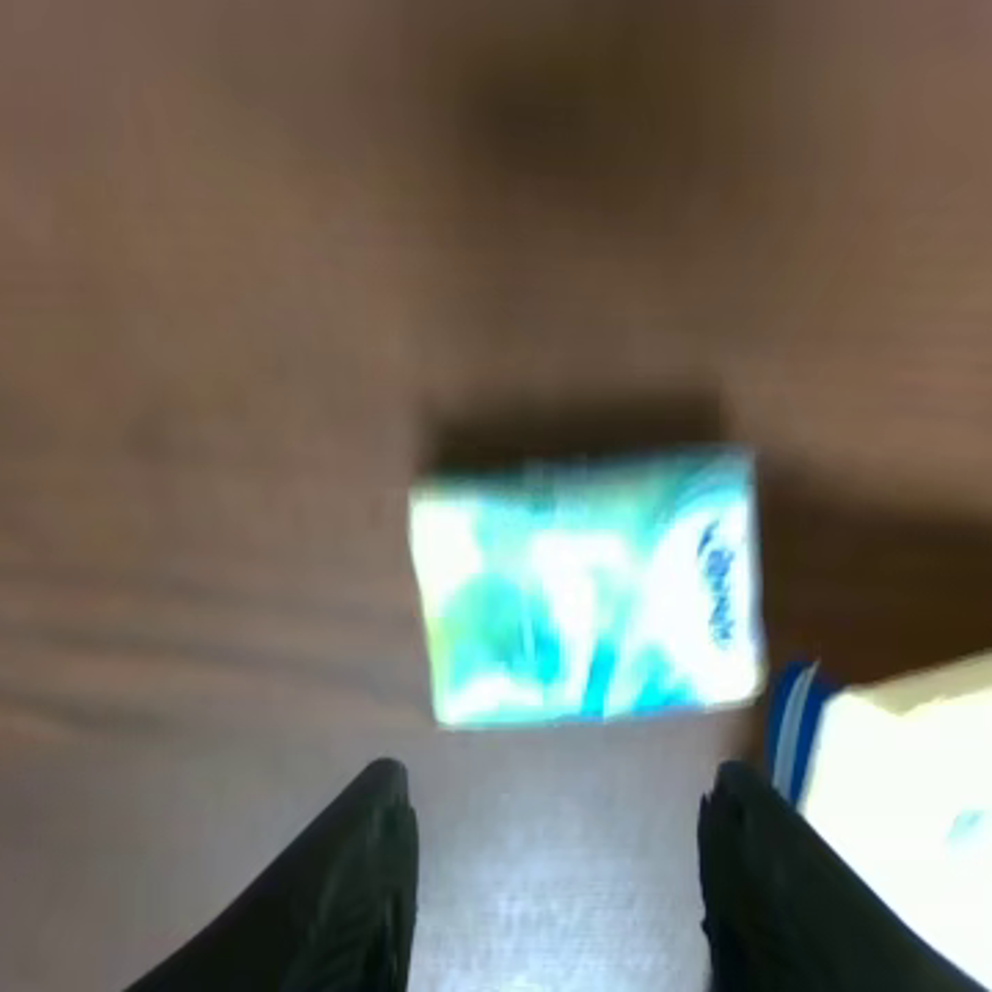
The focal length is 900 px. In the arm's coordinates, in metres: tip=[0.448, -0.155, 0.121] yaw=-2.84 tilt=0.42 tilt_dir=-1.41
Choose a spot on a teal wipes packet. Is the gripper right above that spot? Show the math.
Teal wipes packet: at (582, 560)
Spot straight below the gripper: (516, 640)
Gap right in the picture ≈ 0.014 m
Gap up in the picture ≈ 0.017 m
Picture right, in the arm's axes = (cos(yaw), sin(yaw)) = (cos(-2.84), sin(-2.84)) = (-0.955, -0.297)
Picture up, in the arm's axes = (-sin(yaw), cos(yaw)) = (0.297, -0.955)
Move = gap right · picture right + gap up · picture up = 0.014 · (-0.955, -0.297) + 0.017 · (0.297, -0.955) = (-0.008, -0.020) m
Goal = tip + move = (0.448, -0.155) + (-0.008, -0.020) = (0.440, -0.175) m
Distance to move = √((-0.008)² + (-0.020)²) = 0.022 m
Lined up (within 0.02 m)? 0.022 ≥ 0.02, so no
